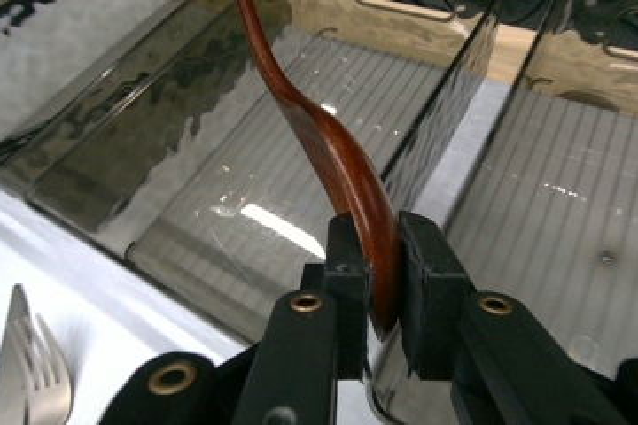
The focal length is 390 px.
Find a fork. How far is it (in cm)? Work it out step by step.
Location: (34, 340)
Edge pixels: (23, 374), (65, 366)
Size in the image = sqrt((65 - 23)**2 + (374 - 366)**2) = 43 px
True size ~ 2.3 cm
Distance from the camera = focal length * true size / size in the image = 390 * 2.3 / 43 = 20.9 cm
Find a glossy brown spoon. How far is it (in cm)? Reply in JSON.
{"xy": [357, 172], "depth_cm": 9.1}
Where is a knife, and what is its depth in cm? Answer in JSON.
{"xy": [7, 404], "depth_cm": 20.7}
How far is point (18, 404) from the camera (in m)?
0.206
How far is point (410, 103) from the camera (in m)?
0.281
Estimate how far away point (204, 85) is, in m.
0.271
